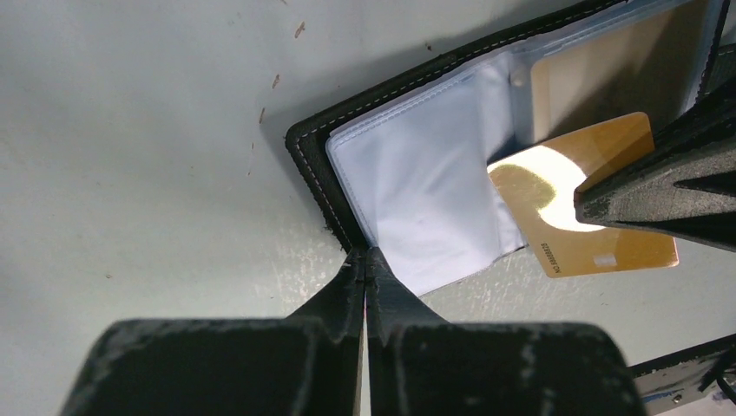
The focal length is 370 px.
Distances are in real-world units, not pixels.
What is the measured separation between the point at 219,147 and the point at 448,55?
0.248ft

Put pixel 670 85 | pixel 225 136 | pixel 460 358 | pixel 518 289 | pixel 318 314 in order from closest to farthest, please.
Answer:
pixel 460 358, pixel 318 314, pixel 225 136, pixel 670 85, pixel 518 289

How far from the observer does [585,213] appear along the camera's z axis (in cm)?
14.6

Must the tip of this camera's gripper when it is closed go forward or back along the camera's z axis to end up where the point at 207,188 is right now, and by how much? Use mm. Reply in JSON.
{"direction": "back", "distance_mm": 29}

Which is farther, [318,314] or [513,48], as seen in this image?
[513,48]

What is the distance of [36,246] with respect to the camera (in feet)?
0.377

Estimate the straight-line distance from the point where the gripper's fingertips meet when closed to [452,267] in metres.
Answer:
0.043

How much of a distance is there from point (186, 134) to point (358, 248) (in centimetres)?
7.1

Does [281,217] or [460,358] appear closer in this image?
[460,358]

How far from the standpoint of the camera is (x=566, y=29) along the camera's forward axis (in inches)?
4.60

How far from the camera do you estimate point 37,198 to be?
4.21 inches

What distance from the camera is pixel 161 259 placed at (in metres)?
0.130

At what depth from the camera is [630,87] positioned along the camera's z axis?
13.0cm

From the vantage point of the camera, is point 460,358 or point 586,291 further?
point 586,291

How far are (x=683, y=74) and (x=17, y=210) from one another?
0.727ft

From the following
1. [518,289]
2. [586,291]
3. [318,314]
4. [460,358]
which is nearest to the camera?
[460,358]

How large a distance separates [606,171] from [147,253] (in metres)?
0.165

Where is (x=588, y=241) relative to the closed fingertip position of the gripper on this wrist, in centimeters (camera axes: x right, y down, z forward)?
(9.6, -0.5, 1.1)

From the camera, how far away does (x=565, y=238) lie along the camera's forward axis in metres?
0.163

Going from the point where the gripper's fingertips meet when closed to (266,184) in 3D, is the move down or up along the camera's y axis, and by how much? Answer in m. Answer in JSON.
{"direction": "up", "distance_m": 0.027}

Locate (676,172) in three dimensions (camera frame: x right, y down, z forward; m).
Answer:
(0.098, -0.012, 0.119)

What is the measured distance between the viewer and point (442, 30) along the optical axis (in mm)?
111

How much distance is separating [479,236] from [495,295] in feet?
0.191

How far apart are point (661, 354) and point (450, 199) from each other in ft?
1.095

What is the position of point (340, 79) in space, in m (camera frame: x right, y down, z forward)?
(-0.009, -0.039, 0.111)

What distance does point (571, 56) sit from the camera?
11.9 cm

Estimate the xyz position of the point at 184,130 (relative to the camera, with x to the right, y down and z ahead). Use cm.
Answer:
(-5.4, -2.3, 10.8)
